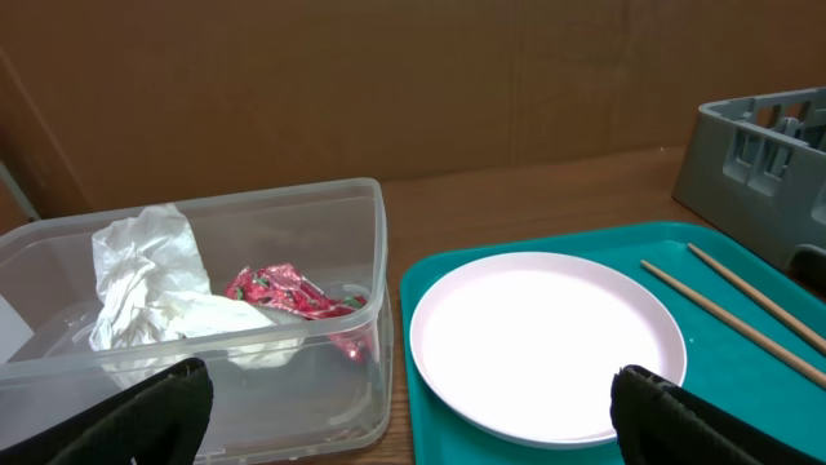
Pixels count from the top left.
Query: How should I move, left or right, to get my gripper in line with the red wrapper at pixel (x=276, y=288)?
Result: Left.
Query: Still short of the red wrapper at pixel (x=276, y=288) after the jaws advance 14 inches straight ahead? Return a boolean.
Result: False
